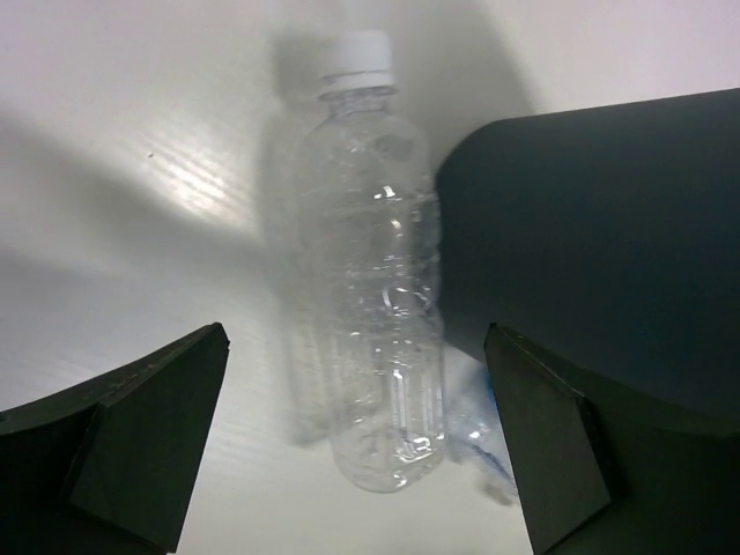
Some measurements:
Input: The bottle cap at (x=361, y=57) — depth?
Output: From where the picture was taken, the bottle cap at (x=361, y=57) is about 0.171 meters away.
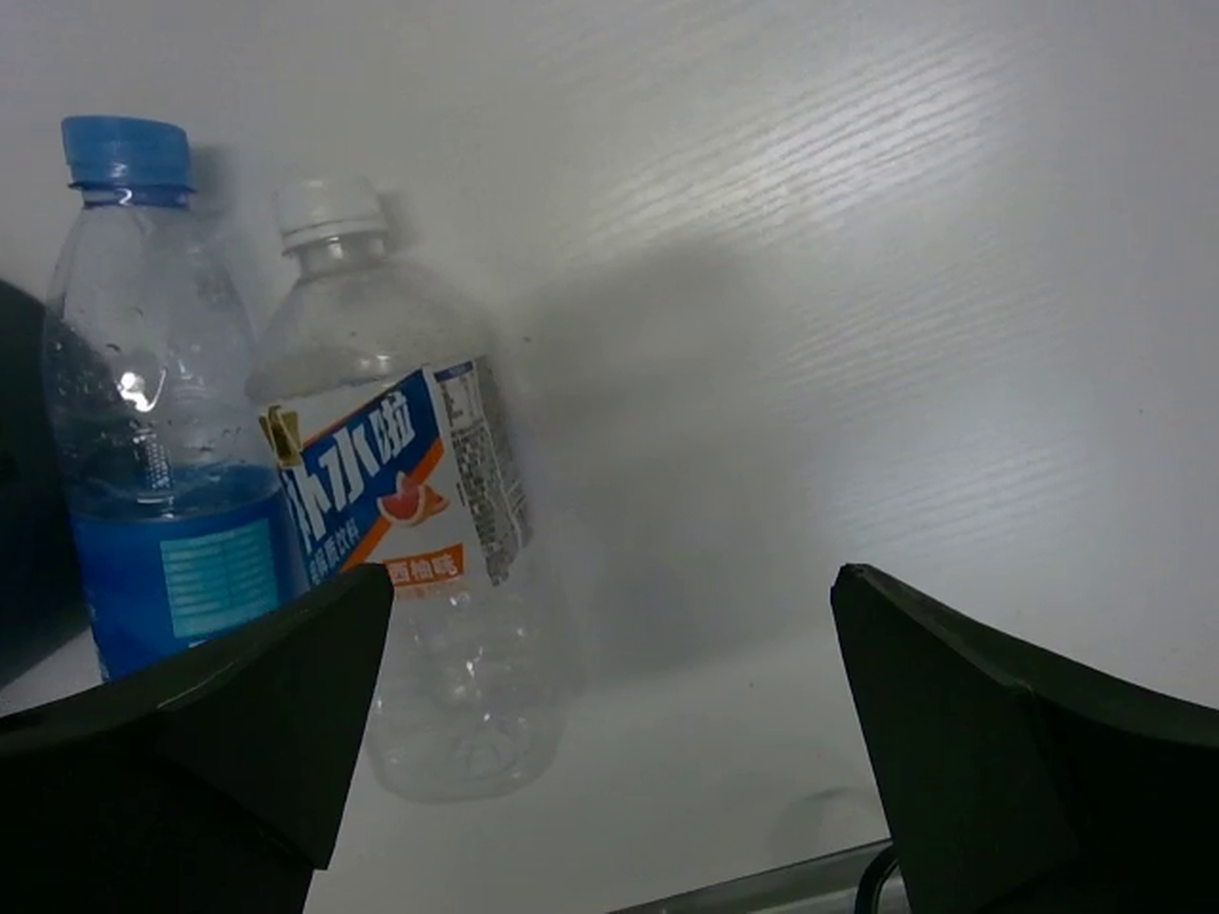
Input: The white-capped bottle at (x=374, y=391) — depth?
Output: From where the picture was taken, the white-capped bottle at (x=374, y=391) is about 0.204 meters away.
